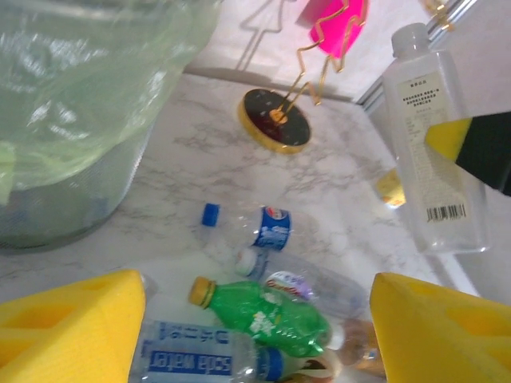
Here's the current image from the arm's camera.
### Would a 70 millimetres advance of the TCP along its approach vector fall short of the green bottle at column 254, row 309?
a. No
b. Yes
b. Yes

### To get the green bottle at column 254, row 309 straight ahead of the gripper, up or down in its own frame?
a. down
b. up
a. down

